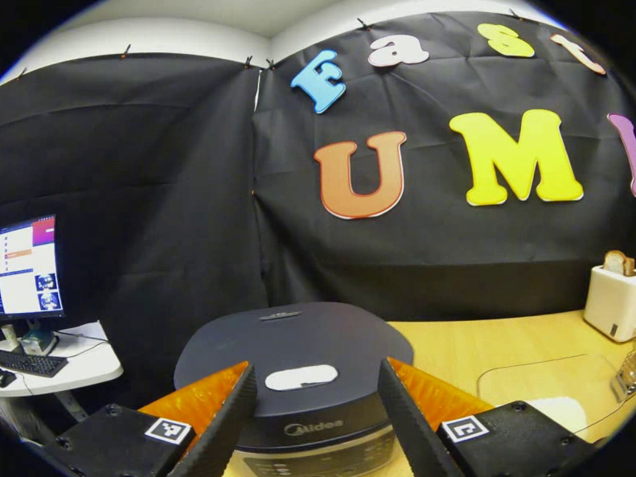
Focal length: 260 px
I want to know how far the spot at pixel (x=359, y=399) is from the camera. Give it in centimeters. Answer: 11.7 cm or so.
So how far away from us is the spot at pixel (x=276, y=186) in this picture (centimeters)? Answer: Estimated at 83.9 cm.
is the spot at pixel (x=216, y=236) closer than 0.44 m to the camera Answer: no
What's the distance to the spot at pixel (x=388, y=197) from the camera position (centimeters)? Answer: Maybe 65.8 cm.
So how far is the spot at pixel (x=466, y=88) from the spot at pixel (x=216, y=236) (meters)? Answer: Roughly 0.929 m in a straight line.
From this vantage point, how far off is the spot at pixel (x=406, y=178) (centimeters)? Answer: It's roughly 63.1 cm from the lens.
